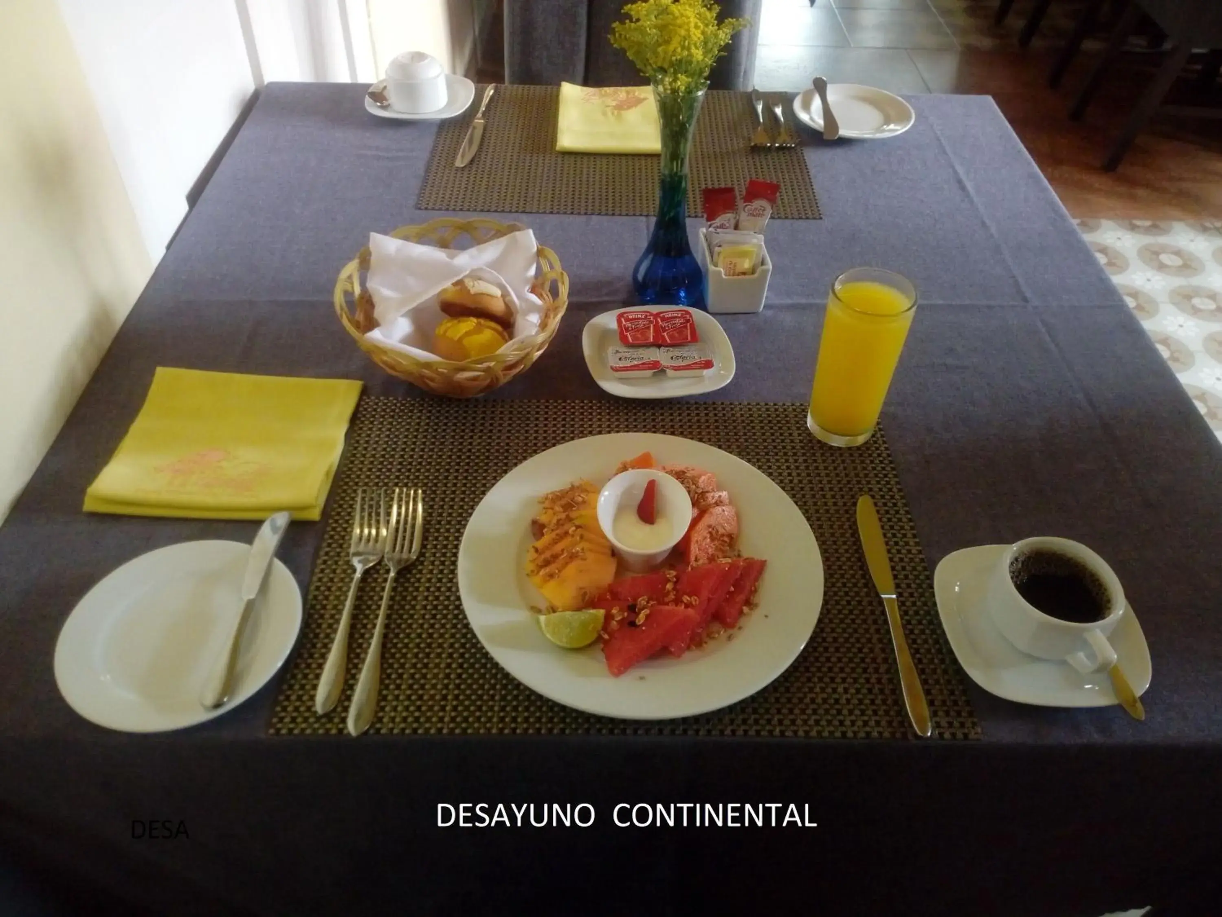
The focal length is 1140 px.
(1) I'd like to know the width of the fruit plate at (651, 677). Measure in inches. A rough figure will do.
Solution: around 10 inches
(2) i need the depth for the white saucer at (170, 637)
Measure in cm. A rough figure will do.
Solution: around 78 centimetres
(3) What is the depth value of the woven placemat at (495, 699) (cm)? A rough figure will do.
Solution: around 76 centimetres
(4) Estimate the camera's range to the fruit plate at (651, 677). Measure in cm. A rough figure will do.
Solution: around 76 centimetres
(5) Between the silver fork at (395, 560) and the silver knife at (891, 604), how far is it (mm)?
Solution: around 359 millimetres
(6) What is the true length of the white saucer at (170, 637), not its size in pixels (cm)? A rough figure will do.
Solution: around 18 centimetres
